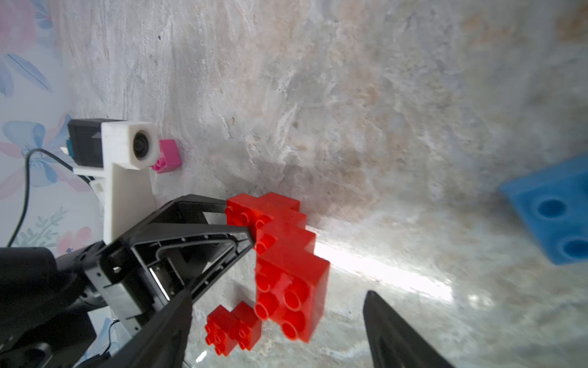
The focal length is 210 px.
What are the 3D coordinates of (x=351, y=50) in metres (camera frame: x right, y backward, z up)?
(0.044, -0.130, 0.079)

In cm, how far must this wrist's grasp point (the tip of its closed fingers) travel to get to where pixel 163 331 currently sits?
4.8

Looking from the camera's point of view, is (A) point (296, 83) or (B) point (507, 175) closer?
(B) point (507, 175)

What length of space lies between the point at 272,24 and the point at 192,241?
0.526 ft

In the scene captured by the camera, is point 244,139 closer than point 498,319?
No

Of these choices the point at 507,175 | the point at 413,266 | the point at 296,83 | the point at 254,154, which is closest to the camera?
the point at 507,175

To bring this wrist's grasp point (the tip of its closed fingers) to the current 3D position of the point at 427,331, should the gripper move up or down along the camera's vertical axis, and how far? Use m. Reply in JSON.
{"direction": "down", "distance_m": 0.040}

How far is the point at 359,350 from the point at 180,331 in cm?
14.9

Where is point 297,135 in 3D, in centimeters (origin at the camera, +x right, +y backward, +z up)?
(1.2, -16.3, 3.6)

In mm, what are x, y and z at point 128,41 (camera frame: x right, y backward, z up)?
(-207, -278, 180)

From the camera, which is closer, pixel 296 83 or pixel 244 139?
pixel 296 83

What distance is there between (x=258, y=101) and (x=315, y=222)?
10.6cm

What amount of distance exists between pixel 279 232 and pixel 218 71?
6.17 inches

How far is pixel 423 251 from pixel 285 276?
0.302 ft

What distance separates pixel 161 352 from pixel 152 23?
0.30 metres

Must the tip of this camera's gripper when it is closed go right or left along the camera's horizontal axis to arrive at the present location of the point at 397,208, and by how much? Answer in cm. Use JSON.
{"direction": "right", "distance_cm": 7.4}

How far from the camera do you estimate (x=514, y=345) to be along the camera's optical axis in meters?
0.11

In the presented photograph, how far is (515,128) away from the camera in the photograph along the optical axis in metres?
0.10

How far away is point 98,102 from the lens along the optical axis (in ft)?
1.24

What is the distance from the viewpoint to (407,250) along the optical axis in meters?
0.13

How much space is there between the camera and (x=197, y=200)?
7.61 inches

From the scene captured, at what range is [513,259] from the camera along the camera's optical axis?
0.11m

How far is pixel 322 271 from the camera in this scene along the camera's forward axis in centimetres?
9.8

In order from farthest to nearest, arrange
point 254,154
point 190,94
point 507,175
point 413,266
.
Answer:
point 190,94 > point 254,154 > point 413,266 > point 507,175

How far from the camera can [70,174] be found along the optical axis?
527 millimetres

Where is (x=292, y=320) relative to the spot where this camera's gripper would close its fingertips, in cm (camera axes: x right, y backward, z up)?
(0.5, -0.2, -0.9)

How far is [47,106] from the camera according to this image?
19.19 inches
